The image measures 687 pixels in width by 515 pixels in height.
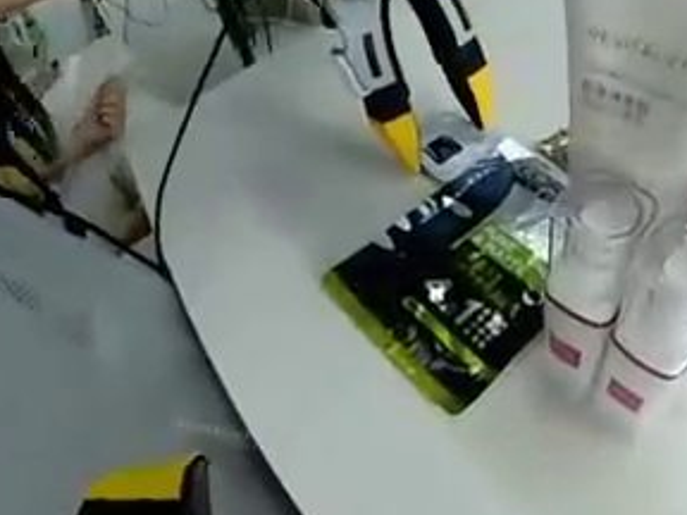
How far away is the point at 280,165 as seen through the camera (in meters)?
0.38

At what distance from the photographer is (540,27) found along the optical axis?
1.356 ft

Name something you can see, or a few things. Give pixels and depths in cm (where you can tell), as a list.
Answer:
- pouch (461, 284): 26.6 cm
- white tube (657, 82): 11.0 cm
- clear cap (683, 268)

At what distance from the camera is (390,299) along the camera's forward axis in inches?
10.86

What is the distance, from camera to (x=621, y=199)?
0.13m

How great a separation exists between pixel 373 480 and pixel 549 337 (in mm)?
107

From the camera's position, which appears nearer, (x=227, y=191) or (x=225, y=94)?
(x=227, y=191)

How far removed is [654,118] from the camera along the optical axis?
4.60 inches

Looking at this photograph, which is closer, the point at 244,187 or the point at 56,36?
the point at 244,187

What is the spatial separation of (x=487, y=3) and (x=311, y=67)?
0.20m

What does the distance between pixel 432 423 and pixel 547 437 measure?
5.4 centimetres

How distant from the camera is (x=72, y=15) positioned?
1.66m

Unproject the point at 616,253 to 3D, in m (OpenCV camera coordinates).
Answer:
(0.075, -0.001, 0.126)

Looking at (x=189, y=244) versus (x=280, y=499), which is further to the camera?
(x=189, y=244)

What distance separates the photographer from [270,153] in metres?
0.40

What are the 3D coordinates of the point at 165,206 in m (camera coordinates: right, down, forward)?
(-0.148, -0.040, 0.398)

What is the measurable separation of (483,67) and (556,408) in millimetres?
221

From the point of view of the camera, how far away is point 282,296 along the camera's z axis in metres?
0.30
